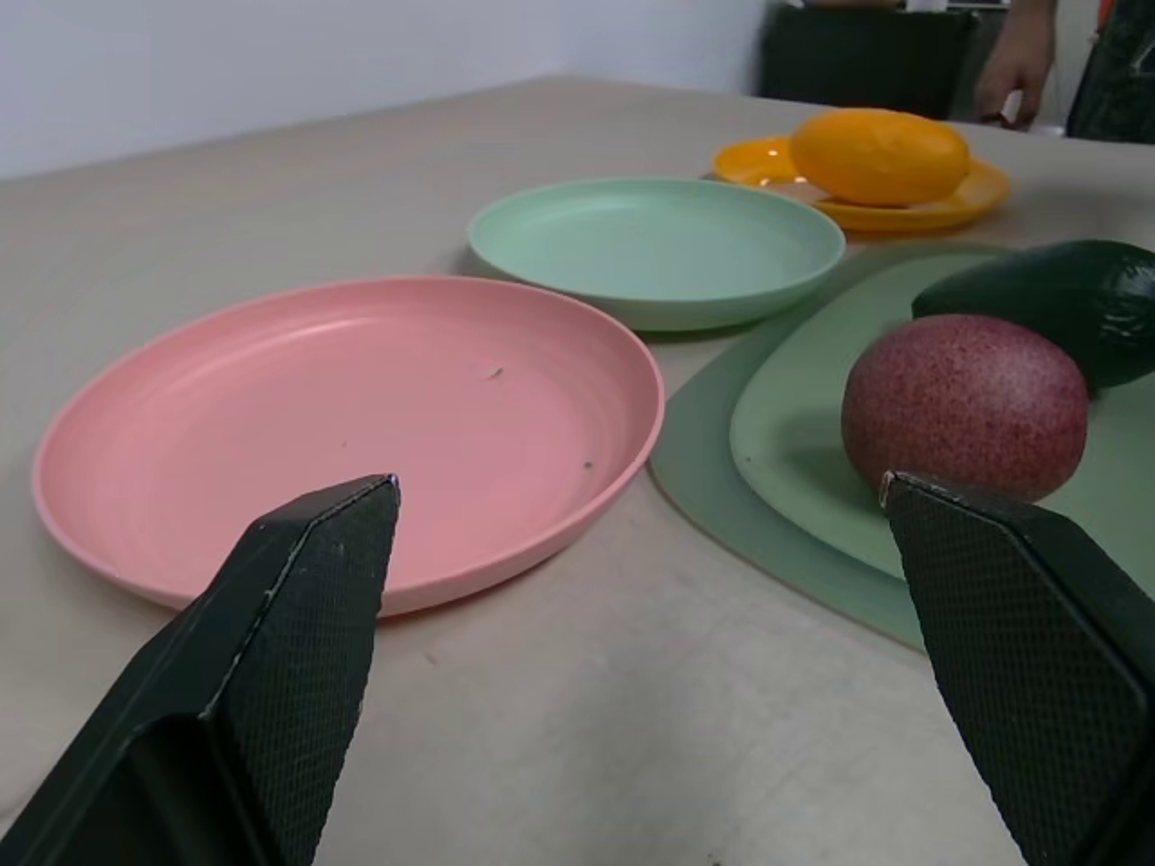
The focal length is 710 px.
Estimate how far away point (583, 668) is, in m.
0.169
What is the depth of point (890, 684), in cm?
16.4
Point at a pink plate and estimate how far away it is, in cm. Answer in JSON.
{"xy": [508, 397], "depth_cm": 26.6}
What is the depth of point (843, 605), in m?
0.182
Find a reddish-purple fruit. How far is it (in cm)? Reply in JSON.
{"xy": [957, 397], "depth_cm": 18.2}
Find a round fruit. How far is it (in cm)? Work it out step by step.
Pixel: (885, 157)
Edges: (793, 156), (968, 156)
Size in the image = 968 - 793 = 175 px
Physical size: about 10.4 cm
Depth = focal length * physical size / size in the image = 710 * 10.4 / 175 = 42.2 cm
